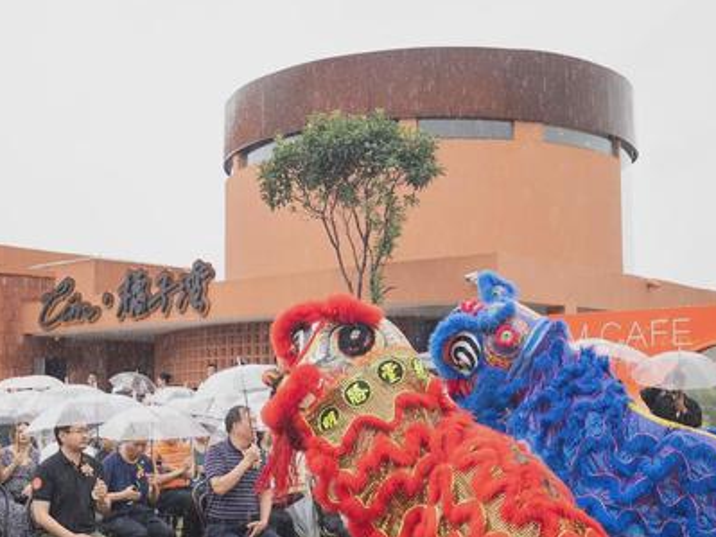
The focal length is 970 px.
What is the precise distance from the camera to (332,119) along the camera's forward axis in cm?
2046

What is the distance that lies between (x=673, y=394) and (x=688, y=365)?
1.91 meters

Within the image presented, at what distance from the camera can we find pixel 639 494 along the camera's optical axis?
194 inches

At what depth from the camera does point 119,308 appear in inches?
1010

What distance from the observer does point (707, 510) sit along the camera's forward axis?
485 cm

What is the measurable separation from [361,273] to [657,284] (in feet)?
27.5

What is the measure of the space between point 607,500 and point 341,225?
846 inches

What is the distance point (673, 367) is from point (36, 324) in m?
22.0

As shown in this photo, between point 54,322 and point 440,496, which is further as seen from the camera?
point 54,322

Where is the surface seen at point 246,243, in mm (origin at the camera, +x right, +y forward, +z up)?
(-3365, 29016, 759)

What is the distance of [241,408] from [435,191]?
62.0 feet

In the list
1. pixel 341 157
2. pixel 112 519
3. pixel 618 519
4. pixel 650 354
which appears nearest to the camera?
pixel 618 519

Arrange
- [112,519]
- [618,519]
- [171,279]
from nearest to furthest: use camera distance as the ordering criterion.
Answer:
1. [618,519]
2. [112,519]
3. [171,279]

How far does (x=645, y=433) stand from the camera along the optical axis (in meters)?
5.02

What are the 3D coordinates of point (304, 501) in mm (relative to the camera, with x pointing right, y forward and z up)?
(-552, 9825, -2389)

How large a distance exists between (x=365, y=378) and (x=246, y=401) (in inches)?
244

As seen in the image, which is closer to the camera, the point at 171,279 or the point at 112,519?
the point at 112,519

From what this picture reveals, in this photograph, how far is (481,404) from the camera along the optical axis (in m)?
4.79

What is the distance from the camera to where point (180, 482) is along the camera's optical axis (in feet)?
32.5

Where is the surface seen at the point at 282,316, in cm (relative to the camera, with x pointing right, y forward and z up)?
(-27, 347, -17)

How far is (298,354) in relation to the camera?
346cm

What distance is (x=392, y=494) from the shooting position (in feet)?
10.2

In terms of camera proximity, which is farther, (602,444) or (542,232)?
(542,232)
